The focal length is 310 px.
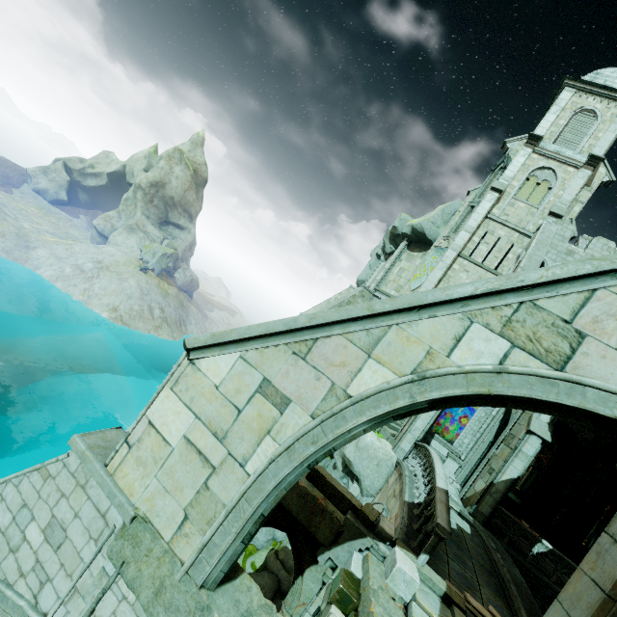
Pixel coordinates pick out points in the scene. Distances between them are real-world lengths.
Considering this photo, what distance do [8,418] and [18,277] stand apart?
79.5ft

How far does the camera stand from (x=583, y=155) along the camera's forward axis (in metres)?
22.4

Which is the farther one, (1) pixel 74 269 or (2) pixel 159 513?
(1) pixel 74 269

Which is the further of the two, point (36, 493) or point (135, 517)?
point (36, 493)

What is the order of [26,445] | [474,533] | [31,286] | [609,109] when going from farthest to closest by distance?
[31,286] > [609,109] > [26,445] > [474,533]

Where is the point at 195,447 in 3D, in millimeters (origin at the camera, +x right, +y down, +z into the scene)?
(-1571, 1931, 4277)

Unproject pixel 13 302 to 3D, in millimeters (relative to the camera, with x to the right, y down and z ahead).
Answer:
(-33742, -718, 35344)

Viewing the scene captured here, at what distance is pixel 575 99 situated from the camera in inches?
923

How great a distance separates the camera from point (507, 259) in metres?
21.8

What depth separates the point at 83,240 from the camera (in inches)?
2242

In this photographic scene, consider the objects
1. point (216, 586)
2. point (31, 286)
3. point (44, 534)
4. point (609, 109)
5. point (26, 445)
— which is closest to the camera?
point (216, 586)

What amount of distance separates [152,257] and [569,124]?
53862mm

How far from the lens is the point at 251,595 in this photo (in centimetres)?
421

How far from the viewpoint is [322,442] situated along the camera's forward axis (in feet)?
12.5

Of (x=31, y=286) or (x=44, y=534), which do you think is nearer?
(x=44, y=534)

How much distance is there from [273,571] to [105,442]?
51.7 ft

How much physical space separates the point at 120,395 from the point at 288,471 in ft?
106

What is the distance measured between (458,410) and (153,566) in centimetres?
2959

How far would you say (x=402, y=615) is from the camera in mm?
5707

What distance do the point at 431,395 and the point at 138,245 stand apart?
5935cm

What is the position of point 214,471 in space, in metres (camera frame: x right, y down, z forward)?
(-1.26, 2.19, 4.13)

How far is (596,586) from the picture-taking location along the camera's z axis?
3.11 meters

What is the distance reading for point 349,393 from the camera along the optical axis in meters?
3.86
